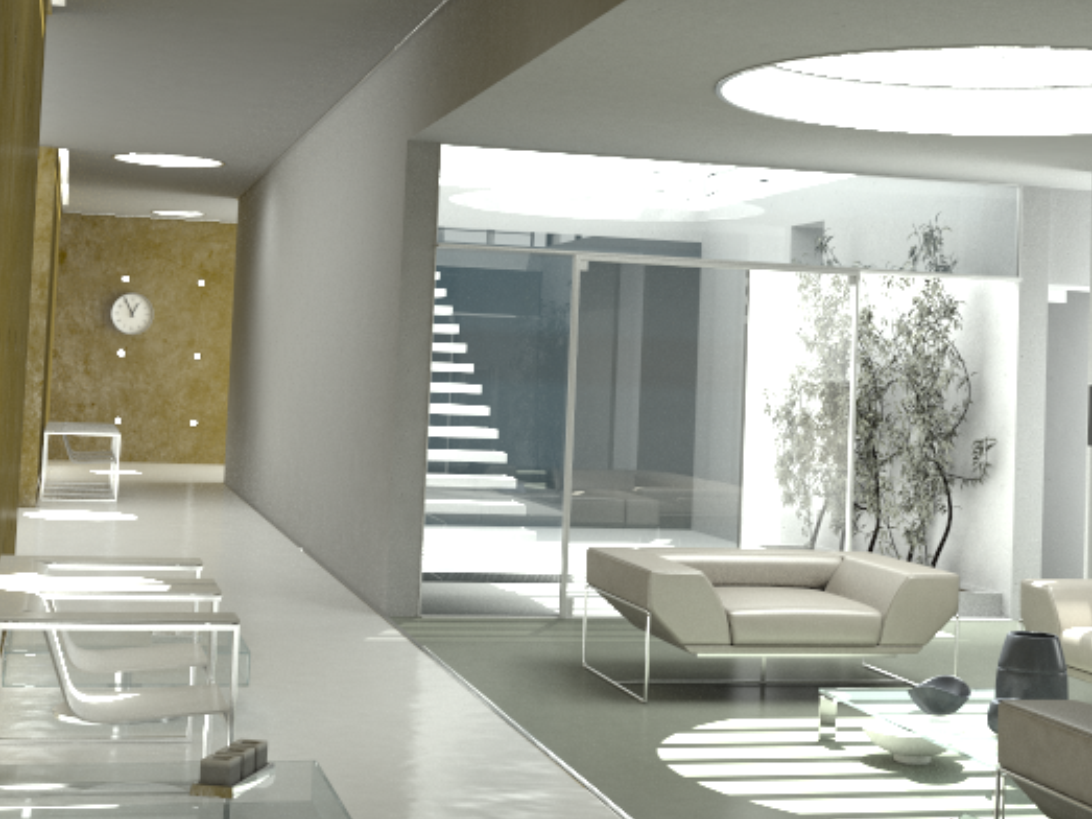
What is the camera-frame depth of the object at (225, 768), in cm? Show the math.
Opposite edges: (191, 792), (267, 748)
True size across the line of sight ~ 23.1 cm
Apparent size = sqrt((267 - 191)**2 + (792 - 748)**2) = 88 px
Focal length ~ 1850 px
Depth = focal length * true size / apparent size = 1850 * 23.1 / 88 = 485.6 cm
